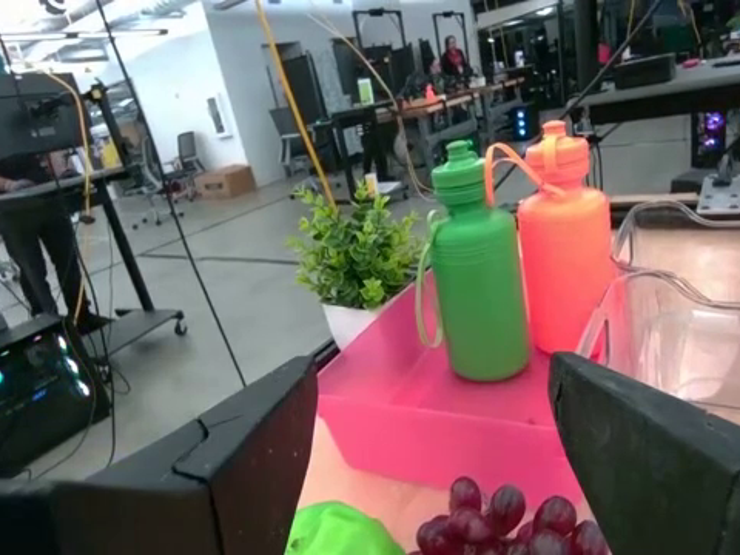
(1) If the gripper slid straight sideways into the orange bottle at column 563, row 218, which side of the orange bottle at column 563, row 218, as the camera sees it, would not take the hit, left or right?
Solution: right
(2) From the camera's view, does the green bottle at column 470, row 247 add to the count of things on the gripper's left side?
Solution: no
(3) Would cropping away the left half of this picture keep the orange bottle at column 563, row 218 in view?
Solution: yes
